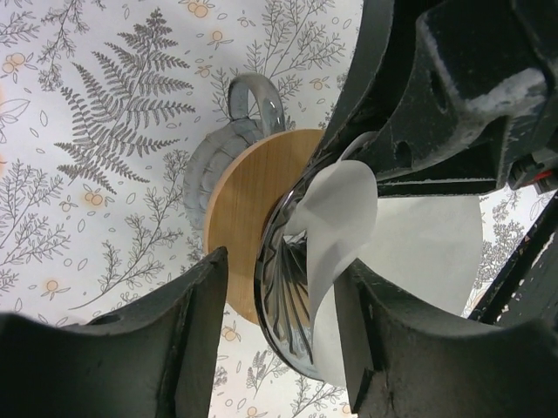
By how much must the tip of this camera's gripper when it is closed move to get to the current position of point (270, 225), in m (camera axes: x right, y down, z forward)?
(-0.003, -0.014, -0.020)

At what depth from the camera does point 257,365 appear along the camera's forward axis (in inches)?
12.03

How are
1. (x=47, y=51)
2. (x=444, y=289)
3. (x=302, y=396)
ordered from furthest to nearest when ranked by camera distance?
(x=302, y=396) > (x=47, y=51) > (x=444, y=289)

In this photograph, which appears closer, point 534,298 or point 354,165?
point 354,165

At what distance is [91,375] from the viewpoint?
0.164ft

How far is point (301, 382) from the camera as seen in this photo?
0.312 m

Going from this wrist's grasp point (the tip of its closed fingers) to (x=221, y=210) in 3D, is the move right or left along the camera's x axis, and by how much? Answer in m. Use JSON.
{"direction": "left", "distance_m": 0.030}

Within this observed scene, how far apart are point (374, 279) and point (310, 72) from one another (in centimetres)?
24.8

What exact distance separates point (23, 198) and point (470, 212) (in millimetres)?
316

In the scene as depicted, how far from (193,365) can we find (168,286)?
2.3 cm

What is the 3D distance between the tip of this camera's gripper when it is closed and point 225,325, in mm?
179

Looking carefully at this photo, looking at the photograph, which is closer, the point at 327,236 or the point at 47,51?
the point at 327,236

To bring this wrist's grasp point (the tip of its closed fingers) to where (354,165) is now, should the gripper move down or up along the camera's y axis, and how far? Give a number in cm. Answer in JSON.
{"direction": "up", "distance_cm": 3.5}

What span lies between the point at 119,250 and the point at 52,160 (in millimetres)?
90

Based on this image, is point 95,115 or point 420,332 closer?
point 420,332

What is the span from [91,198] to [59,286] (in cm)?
7.6

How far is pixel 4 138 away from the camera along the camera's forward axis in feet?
0.879

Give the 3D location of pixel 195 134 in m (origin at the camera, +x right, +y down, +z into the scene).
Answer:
(-0.076, -0.065, 0.292)

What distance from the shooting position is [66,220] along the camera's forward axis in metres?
0.277

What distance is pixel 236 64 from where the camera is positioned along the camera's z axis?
0.295m

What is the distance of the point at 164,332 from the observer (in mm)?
70

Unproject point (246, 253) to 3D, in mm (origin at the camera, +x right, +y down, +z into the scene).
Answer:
(-20, 23, 181)

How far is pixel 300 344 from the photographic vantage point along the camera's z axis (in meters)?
0.148

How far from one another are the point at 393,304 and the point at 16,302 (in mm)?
312

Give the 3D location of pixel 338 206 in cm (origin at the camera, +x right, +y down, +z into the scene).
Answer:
(1.9, -0.1, 12.1)

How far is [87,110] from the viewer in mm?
277

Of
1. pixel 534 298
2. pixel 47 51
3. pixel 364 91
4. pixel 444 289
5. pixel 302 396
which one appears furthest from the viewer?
pixel 534 298
